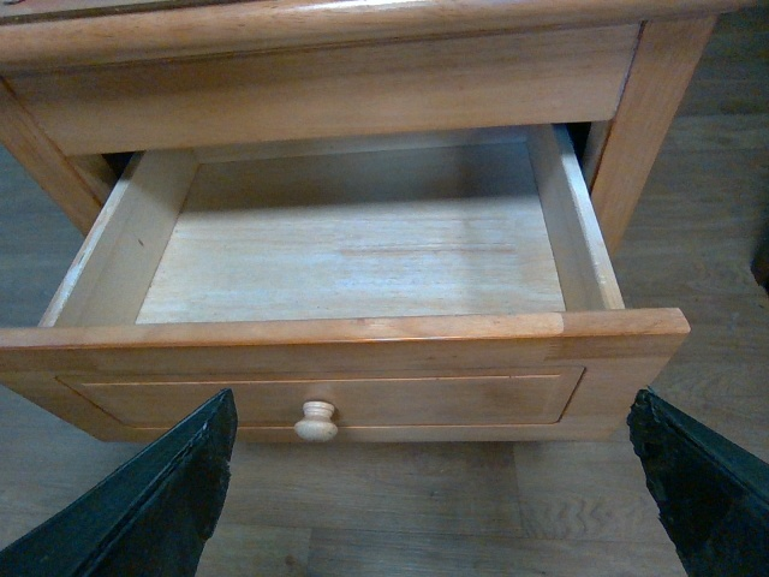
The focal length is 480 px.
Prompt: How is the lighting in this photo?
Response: The lighting is somewhat dim and cool, with a shadow across the back of the drawer.

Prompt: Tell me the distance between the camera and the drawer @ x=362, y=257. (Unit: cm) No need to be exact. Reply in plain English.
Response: It's 39 centimeters away.

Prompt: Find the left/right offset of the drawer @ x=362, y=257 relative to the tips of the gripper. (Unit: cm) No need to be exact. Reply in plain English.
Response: Around 3 centimeters left.

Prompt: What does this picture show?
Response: An open, empty wooden drawer with a round knob, pulled out from a piece of wooden furniture above a wood-look floor, with two dark gripper fingers in the foreground.

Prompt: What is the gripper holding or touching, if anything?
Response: Nothing

